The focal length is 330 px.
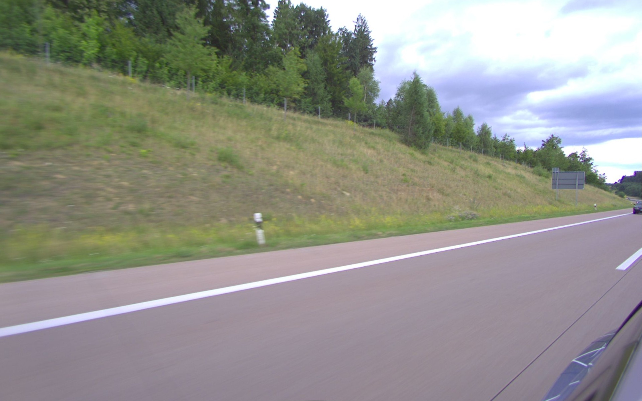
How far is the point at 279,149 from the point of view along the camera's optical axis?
2369cm

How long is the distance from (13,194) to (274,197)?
977 cm

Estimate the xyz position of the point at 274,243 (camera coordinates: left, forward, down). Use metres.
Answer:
(1.28, 10.00, 1.35)

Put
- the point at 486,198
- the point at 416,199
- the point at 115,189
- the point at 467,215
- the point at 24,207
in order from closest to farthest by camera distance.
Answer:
the point at 24,207, the point at 115,189, the point at 467,215, the point at 416,199, the point at 486,198

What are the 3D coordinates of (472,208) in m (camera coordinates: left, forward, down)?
(-12.97, 27.56, 0.97)

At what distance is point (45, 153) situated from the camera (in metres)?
13.2

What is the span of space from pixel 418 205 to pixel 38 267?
69.8ft

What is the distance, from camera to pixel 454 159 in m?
45.1

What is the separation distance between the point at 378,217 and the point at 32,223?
14.6m

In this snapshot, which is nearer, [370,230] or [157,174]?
[370,230]

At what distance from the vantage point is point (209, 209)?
540 inches

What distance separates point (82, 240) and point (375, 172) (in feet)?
69.2

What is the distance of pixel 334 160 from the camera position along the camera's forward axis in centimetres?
2539

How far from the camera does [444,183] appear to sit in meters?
32.3

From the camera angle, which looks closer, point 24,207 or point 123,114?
point 24,207

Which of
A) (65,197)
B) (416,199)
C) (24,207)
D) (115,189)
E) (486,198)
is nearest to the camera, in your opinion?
(24,207)

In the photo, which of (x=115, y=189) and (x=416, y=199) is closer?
(x=115, y=189)

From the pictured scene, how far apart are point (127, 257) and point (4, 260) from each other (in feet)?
9.01

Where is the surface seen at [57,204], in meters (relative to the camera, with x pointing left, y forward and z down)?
(8.59, 10.99, 0.25)

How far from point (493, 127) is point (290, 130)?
64.8 m

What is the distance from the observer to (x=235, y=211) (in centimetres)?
1420

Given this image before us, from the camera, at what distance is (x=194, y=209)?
43.6 feet

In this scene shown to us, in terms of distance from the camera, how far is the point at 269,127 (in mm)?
26651
